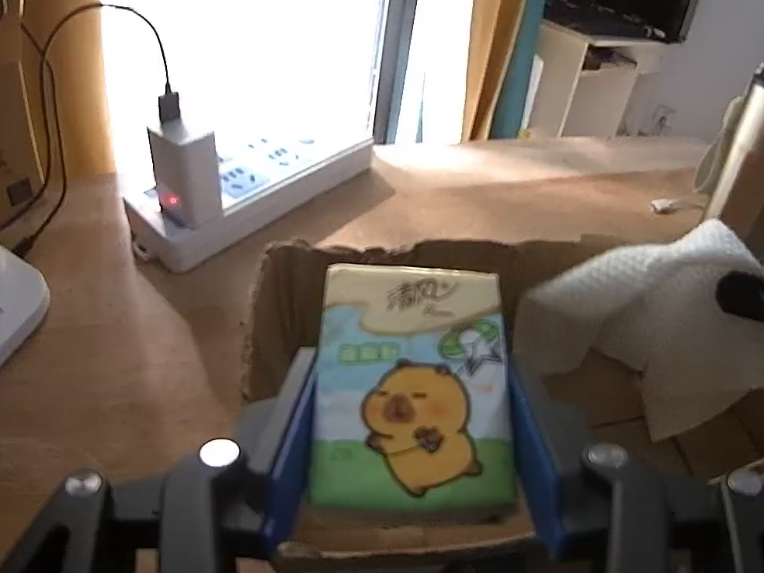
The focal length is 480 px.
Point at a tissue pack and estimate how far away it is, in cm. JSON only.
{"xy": [411, 408], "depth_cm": 10.1}
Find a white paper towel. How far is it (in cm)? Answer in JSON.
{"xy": [644, 307], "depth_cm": 20.1}
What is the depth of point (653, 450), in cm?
20.6
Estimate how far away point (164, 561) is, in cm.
5.1
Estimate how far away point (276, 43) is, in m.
1.064
